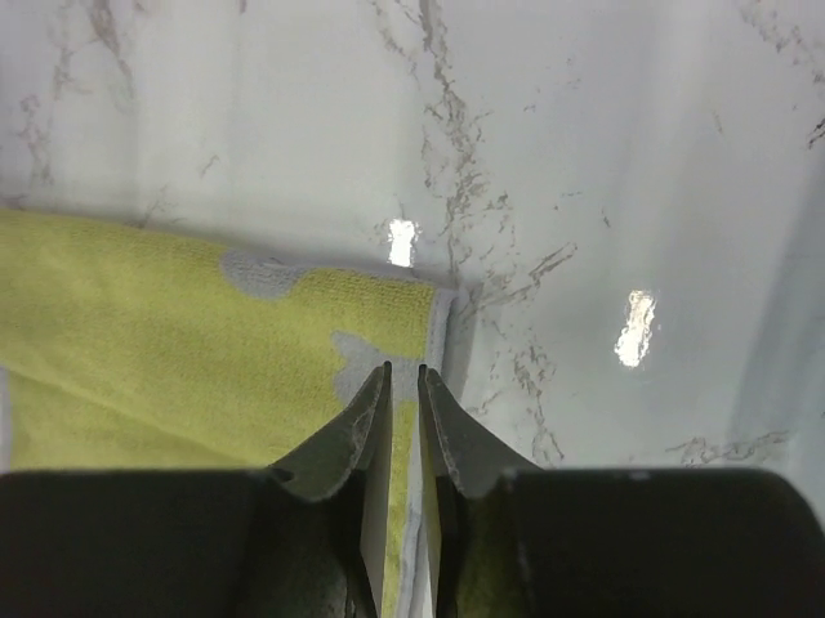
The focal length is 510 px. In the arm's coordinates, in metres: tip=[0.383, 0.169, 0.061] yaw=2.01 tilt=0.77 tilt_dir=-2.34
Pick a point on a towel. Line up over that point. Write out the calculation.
Towel: pixel (159, 350)
Where the gripper would land: (435, 353)
Offset right in the image ≈ -0.135 m
Offset up in the image ≈ -0.010 m
Image right, in the arm's axes = (cos(yaw), sin(yaw)) = (cos(2.01), sin(2.01)) = (-0.425, 0.905)
Image up, in the arm's axes = (-sin(yaw), cos(yaw)) = (-0.905, -0.425)
Move = offset right * image right + offset up * image up = -0.135 * (-0.425, 0.905) + (-0.010) * (-0.905, -0.425) = (0.066, -0.118) m
Target = tip + move = (0.383, 0.169) + (0.066, -0.118) = (0.449, 0.051) m
Distance to move = sqrt(0.066^2 + (-0.118)^2) = 0.135 m
Lined up before the move (within 0.02 m)? 0.135 >= 0.02, so no
